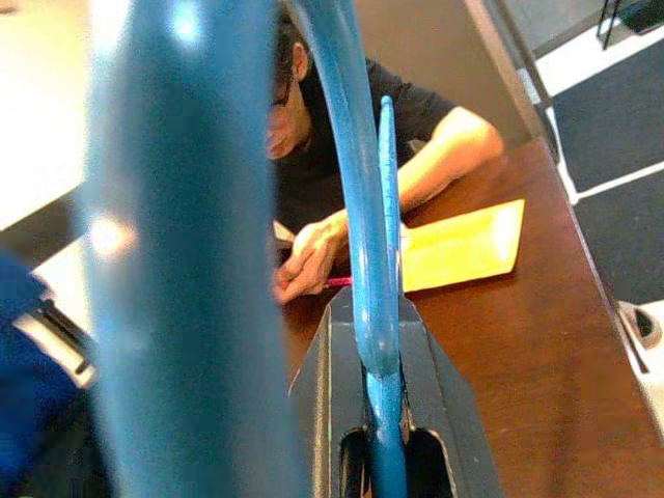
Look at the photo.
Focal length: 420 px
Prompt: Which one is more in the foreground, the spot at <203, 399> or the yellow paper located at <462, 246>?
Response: The spot at <203, 399> sits closer.

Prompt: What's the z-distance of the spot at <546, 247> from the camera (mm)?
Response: Approximately 348 mm.

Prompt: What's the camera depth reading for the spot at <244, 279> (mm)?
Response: Estimated at 42 mm.

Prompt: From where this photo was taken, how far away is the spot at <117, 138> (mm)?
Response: About 37 mm from the camera.

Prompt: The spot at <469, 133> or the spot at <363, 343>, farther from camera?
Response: The farther one is the spot at <469, 133>.

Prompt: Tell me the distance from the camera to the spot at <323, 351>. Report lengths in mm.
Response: The spot at <323, 351> sits about 76 mm away.

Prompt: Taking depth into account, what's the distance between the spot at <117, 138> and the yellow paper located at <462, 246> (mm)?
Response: 407 mm or so.

